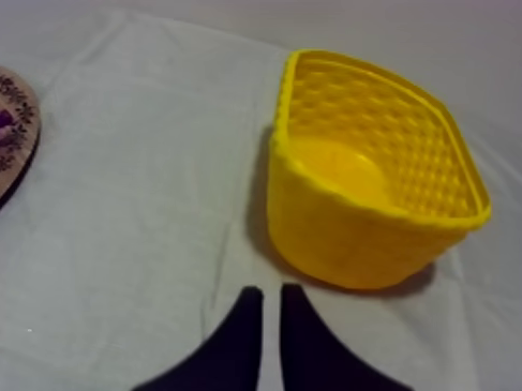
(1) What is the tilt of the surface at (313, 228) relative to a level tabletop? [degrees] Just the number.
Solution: 80
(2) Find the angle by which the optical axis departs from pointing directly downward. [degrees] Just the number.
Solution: 46
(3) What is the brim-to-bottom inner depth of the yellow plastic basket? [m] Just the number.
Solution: 0.105
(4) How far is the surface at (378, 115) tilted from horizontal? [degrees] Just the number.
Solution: 81
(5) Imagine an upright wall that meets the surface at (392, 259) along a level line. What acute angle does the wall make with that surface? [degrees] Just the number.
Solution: 8
